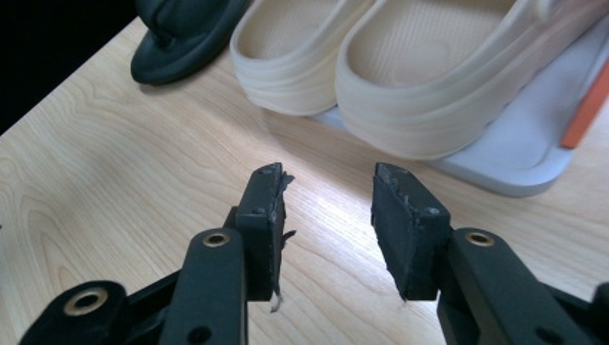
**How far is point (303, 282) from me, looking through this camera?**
Approximately 17.7 centimetres.

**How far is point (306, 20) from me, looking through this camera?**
Approximately 22.8 centimetres.

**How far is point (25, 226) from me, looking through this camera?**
Approximately 27.8 centimetres.

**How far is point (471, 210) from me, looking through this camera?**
Approximately 16.8 centimetres.

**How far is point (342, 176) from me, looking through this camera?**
Approximately 20.4 centimetres.

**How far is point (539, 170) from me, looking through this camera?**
Approximately 15.6 centimetres.

